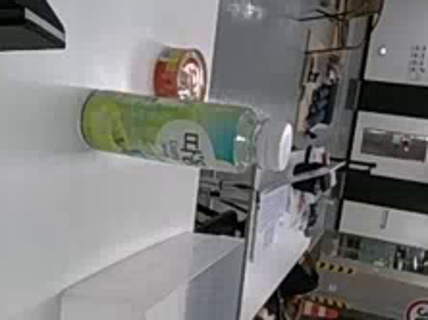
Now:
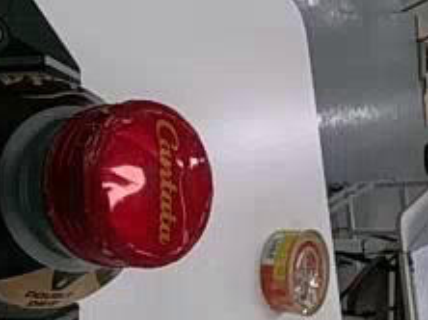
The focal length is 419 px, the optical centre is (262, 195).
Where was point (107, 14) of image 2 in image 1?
out of view
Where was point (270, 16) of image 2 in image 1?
out of view
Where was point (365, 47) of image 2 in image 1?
[262, 41]
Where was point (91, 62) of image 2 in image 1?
out of view
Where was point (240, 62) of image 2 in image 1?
out of view
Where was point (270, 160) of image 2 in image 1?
out of view
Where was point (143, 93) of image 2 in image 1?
out of view
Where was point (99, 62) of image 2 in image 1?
out of view
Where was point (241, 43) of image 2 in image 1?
out of view
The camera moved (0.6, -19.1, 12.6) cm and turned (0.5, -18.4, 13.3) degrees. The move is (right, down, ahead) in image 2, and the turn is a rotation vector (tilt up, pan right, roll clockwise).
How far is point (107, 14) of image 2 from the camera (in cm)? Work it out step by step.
Same point in image 1: out of view, so can't triangulate
Depth by eye ≈ 24.6 cm
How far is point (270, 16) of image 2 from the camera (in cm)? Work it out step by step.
Same point in image 1: out of view, so can't triangulate
Depth by eye ≈ 39.4 cm
